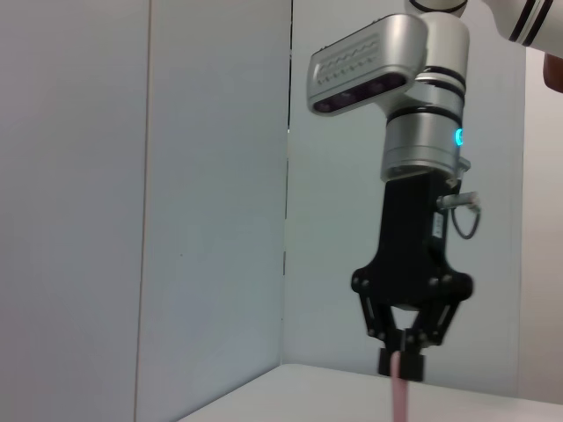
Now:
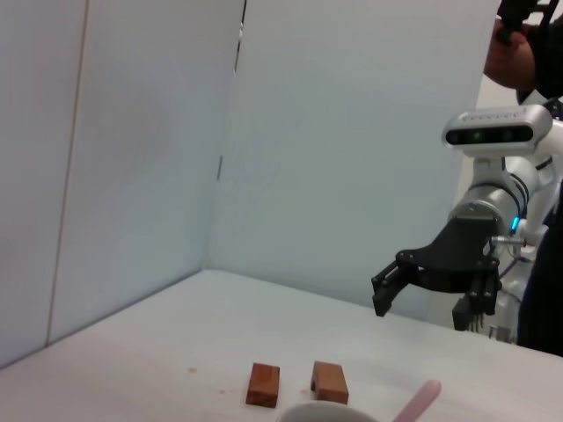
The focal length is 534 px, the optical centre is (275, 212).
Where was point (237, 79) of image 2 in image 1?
[291, 180]
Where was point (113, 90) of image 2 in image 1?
[176, 203]
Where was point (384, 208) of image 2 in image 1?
hidden
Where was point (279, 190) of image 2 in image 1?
[343, 277]
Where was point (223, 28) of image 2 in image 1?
[271, 138]
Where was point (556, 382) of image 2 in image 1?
out of view
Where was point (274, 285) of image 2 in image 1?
[351, 373]
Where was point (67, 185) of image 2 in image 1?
[141, 290]
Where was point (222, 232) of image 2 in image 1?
[294, 325]
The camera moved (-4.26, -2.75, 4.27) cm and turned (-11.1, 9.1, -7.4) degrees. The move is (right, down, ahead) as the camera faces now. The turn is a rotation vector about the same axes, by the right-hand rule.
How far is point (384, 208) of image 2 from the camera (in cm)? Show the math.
In image 1: hidden, so can't triangulate
Estimated depth ≈ 88.4 cm
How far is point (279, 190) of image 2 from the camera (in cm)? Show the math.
In image 1: (343, 277)
Lens distortion: small
Without the rotation = (343, 277) rotated by (11.1, -9.1, 7.4) degrees = (255, 176)
Shift in x = 255 - 279 = -24 px
Pixels from centre = 255 - 275 = -20 px
Depth = (focal length * move right - pixels from centre * move ahead) / shift = (534 * (-4.26) - (-20) * 4.27) / (-24) = (-2274.84 - (-85.4)) / (-24) = -2189.44 / (-24) = 91.2 cm
